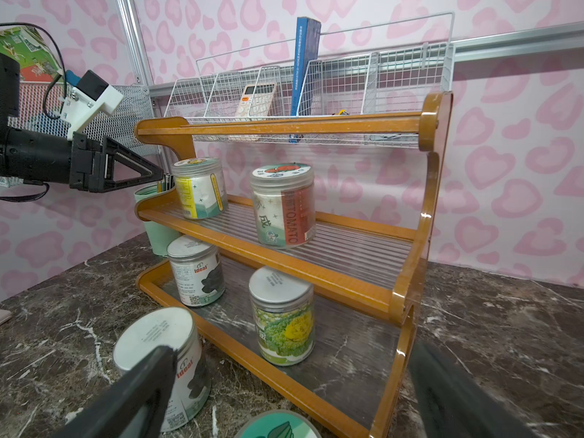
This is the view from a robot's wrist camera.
How much farther than pixel (186, 416) is pixel (185, 151) from the camera in cm?
Answer:
About 23.5 cm
How much farther than pixel (380, 228) is pixel (232, 78) from the camera in cm?
Answer:
About 26.3 cm
How much farther than pixel (45, 67) is pixel (151, 72) from the camera in cm?
Answer:
About 22.8 cm
Depth reading at pixel (385, 419) in cm?
Answer:
About 24.2 cm
In the actual world, pixel (45, 67) is how far from pixel (385, 419) in cm?
Answer:
About 86.0 cm
Estimate the real-world distance between pixel (151, 72) and pixel (232, 78). Answer in cm.
Answer:
About 35.5 cm
